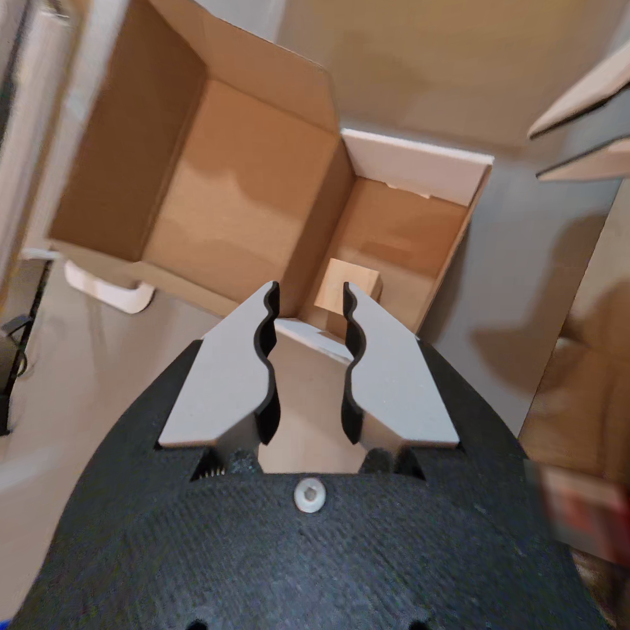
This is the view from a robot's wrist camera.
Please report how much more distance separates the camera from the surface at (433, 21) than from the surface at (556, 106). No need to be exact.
11 cm
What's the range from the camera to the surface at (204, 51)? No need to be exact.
17 cm
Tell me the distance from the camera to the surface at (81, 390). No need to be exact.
34 cm
